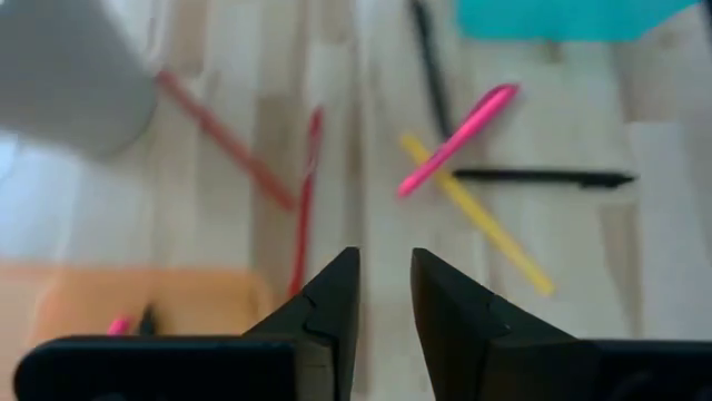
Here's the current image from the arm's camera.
distance the point at (167, 332) and the point at (500, 68)
Report lengths in cm. Answer in JSON. Answer: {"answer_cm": 33.4}
Do you think the point at (347, 31) or the point at (122, 235) is closer to the camera? Answer in JSON. Answer: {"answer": "point at (122, 235)"}
Camera distance of the point at (322, 129)? Report lengths in cm. Answer in JSON. Answer: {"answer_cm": 29.0}
